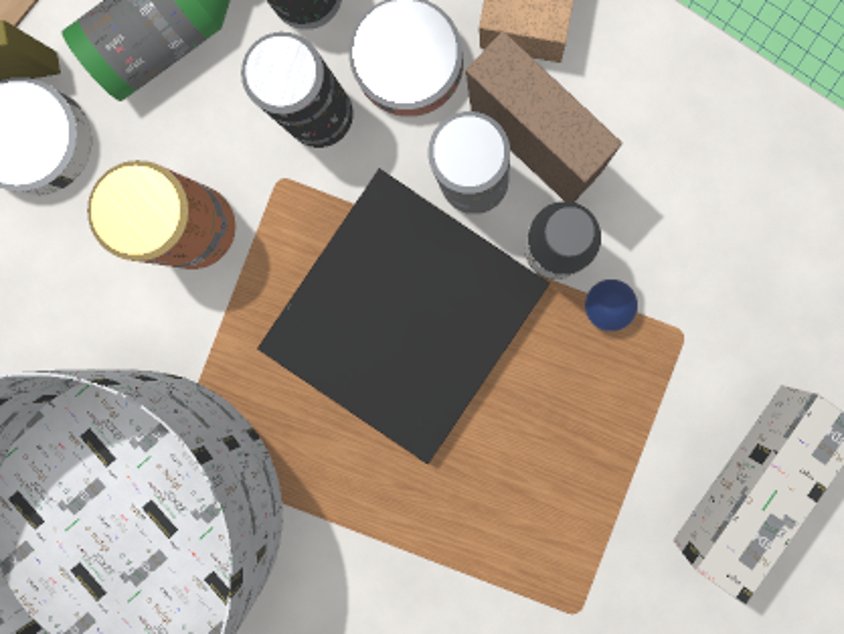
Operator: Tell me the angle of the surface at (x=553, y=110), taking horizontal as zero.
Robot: 0°
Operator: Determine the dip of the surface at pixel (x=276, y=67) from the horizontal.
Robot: 0°
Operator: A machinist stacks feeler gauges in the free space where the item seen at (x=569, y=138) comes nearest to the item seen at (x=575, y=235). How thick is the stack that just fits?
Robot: 1.0 cm
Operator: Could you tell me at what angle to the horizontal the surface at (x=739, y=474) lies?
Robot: 90°
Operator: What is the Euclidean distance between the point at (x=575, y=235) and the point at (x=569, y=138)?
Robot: 6.6 cm
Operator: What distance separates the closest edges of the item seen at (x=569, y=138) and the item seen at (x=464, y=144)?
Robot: 0.9 cm
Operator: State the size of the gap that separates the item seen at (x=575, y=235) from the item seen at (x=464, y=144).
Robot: 3.2 cm
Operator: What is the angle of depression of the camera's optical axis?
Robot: 85°
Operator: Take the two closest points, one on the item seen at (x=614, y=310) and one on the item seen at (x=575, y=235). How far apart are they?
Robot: 1.6 cm
